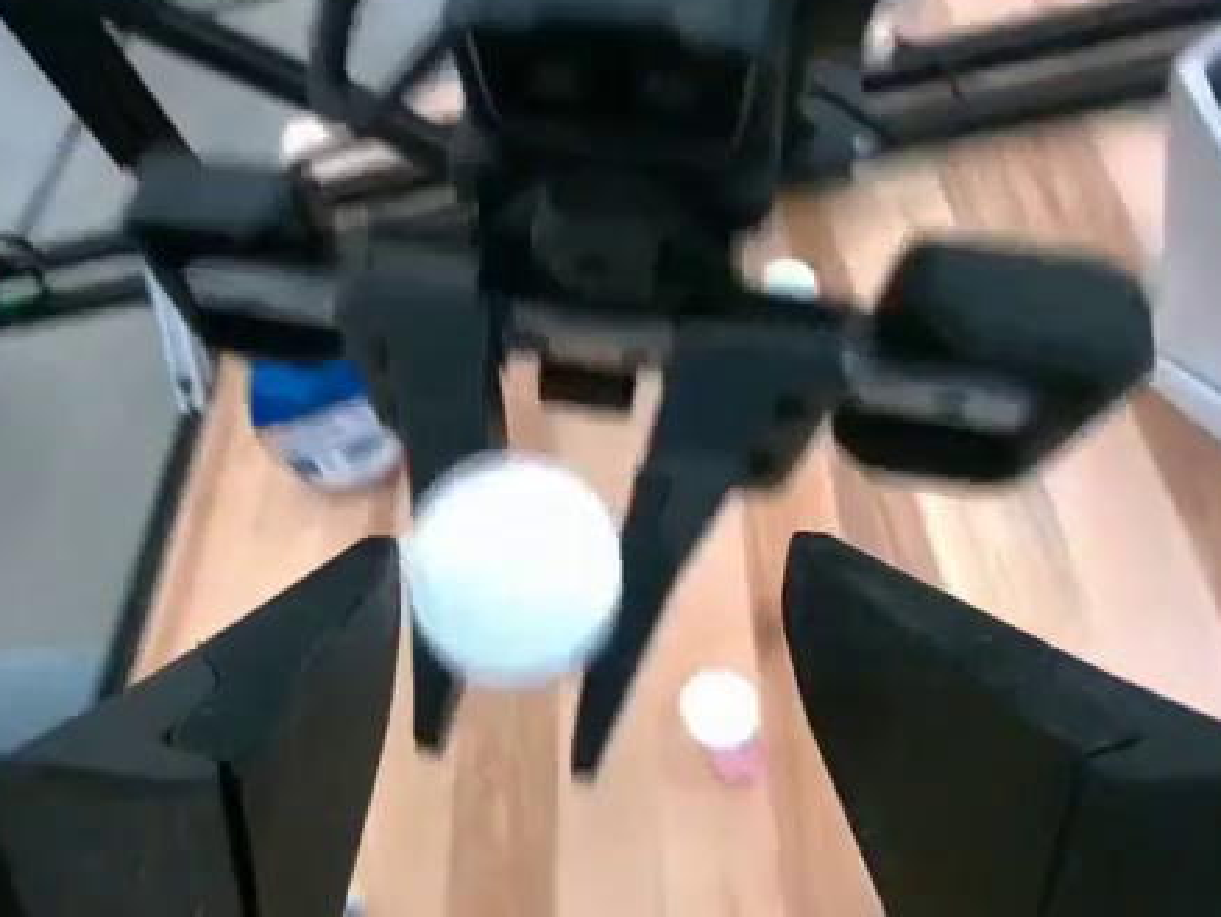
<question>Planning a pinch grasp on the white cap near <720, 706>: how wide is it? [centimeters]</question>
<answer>2.7 centimeters.</answer>
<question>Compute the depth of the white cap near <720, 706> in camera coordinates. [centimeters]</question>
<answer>31.9 centimeters.</answer>
